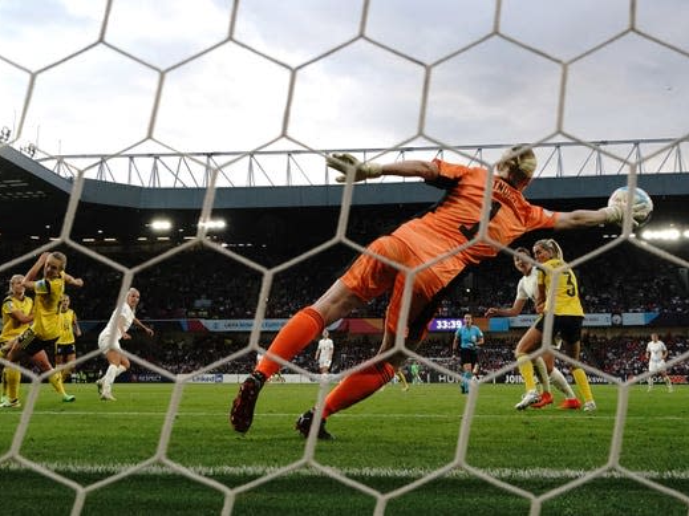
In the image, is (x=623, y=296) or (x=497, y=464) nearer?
(x=497, y=464)

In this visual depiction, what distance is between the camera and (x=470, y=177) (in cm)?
329

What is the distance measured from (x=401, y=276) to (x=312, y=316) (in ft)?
1.55

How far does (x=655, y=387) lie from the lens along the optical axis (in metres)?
16.5

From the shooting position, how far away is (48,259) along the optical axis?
6.11 m

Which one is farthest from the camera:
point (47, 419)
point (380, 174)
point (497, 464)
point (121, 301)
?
point (47, 419)

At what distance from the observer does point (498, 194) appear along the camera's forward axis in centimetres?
323

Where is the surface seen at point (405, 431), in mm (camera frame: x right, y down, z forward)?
(382, 1088, 4598)

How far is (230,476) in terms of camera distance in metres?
2.67

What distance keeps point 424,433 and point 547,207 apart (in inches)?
920

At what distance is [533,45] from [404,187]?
2288cm

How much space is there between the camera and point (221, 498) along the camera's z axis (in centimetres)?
220

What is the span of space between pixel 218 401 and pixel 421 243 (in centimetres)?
601

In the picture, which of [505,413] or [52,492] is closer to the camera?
[52,492]

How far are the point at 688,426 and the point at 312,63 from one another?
14.4 ft

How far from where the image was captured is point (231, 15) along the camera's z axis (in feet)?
7.27

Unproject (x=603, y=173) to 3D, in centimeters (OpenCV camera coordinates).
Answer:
(870, -286, 2484)

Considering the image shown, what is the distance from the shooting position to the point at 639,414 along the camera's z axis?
21.8 ft

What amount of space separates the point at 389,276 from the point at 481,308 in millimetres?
23947

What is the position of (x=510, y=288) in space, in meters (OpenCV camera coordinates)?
(6.06, 1.12, 26.93)

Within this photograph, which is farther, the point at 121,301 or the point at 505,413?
the point at 505,413

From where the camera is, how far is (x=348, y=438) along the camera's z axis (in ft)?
13.4

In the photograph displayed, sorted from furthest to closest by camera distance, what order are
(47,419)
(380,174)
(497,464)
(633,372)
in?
1. (633,372)
2. (47,419)
3. (497,464)
4. (380,174)
